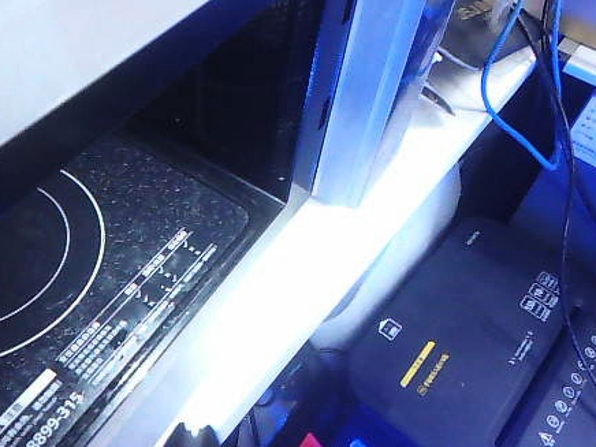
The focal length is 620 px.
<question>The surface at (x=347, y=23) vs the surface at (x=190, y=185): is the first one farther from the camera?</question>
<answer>no</answer>
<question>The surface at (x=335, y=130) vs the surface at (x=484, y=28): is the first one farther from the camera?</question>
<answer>no</answer>
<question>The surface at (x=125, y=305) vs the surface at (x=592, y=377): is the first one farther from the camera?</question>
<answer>no</answer>
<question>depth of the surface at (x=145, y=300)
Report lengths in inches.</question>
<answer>approx. 14.5 in</answer>
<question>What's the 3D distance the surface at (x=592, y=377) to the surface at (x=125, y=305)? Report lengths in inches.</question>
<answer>approx. 21.8 in</answer>
